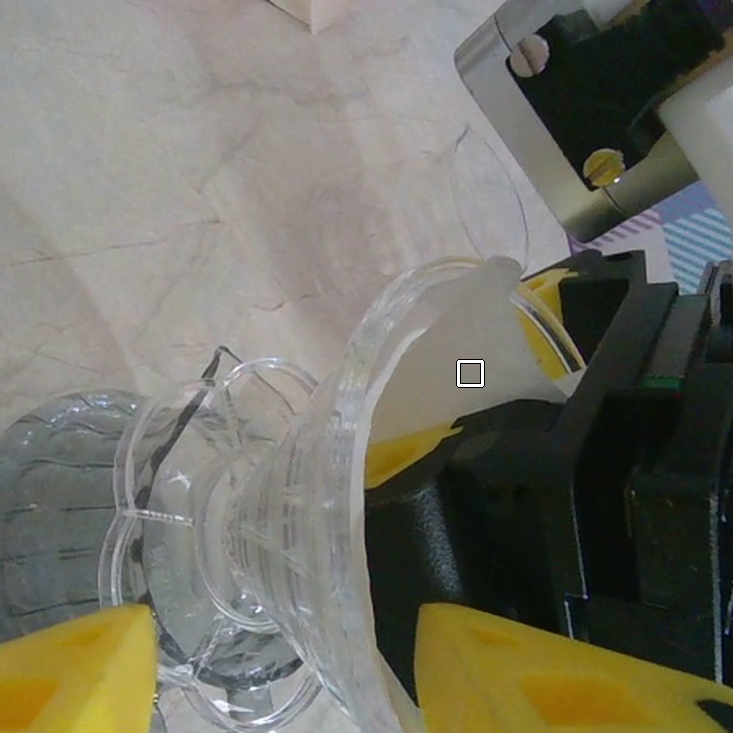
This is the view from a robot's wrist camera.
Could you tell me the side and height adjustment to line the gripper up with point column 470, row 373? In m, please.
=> right by 0.035 and up by 0.023
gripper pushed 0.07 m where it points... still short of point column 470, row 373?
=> Nope
